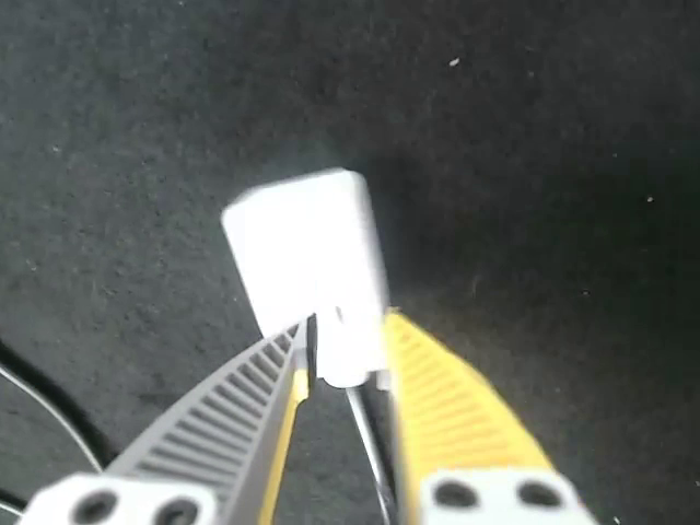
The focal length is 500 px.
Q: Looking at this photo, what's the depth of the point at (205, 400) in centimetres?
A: Approx. 9.5 centimeters
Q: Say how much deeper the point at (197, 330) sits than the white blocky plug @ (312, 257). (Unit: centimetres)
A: Approx. 2.4 centimeters
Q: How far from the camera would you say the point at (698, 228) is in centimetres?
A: Approx. 12.2 centimeters
